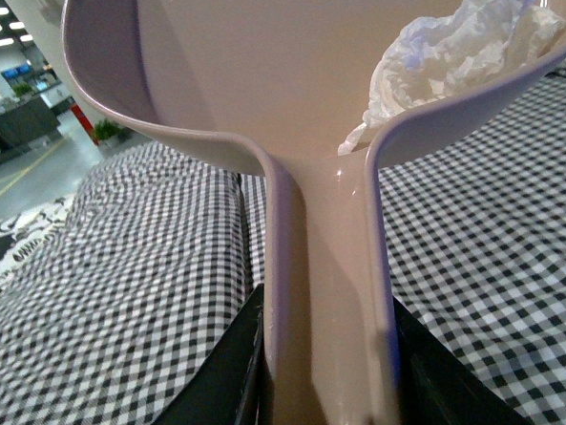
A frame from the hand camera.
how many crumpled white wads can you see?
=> There is one crumpled white wad.
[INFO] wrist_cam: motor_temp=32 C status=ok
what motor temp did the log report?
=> The log reported a motor temp of 32 C.
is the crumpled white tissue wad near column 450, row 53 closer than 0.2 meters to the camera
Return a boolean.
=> true
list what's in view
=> A pinkish-beige object, a crumpled white wad, black gripper fingers, a checkered cloth, and some greenery in the background.
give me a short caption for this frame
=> A wrist camera view of a smooth pinkish-beige object close up, above a checkered cloth.
